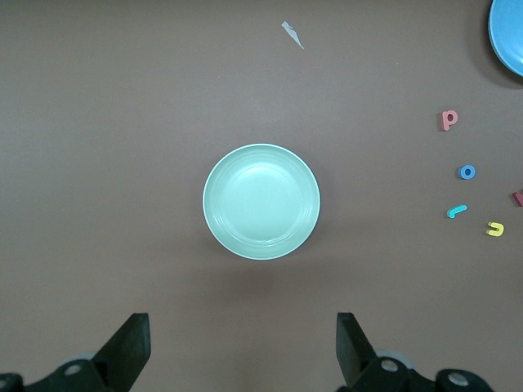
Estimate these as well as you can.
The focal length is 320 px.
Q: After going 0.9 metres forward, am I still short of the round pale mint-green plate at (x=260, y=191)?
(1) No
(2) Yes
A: 1
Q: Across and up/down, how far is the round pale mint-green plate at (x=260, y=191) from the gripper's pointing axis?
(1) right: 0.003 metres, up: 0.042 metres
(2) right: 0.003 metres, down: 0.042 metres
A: 1
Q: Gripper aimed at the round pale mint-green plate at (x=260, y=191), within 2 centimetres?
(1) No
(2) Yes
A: 1
